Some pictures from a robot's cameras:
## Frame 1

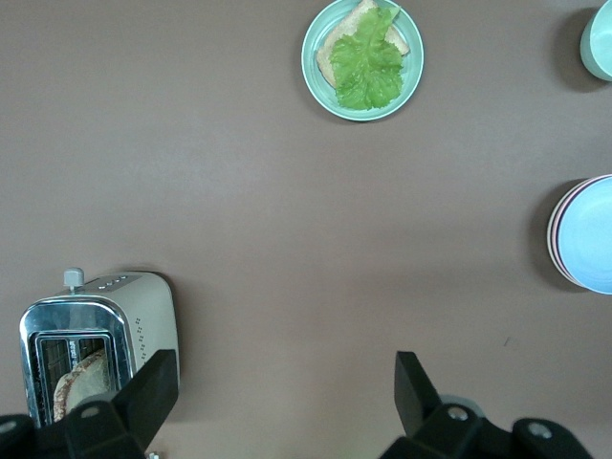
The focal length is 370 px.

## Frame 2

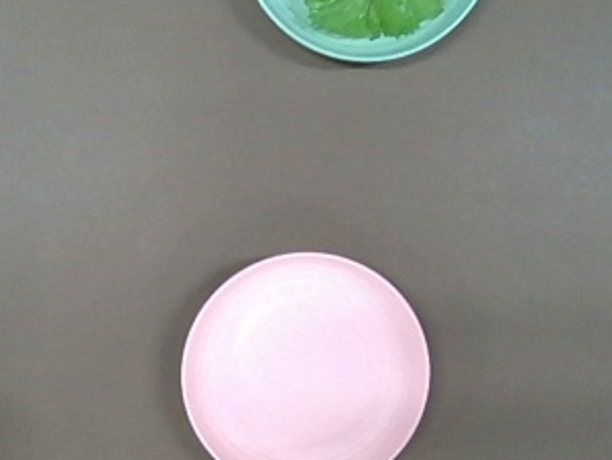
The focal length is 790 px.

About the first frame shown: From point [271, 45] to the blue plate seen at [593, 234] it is 25.0 inches.
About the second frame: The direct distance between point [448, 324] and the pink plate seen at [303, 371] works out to 5.0 inches.
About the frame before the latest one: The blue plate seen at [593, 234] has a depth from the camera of 24.7 inches.
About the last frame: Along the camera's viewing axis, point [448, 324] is 26.2 inches out.
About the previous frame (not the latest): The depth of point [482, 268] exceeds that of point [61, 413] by 8.0 inches.
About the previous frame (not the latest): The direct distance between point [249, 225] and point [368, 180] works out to 8.6 inches.
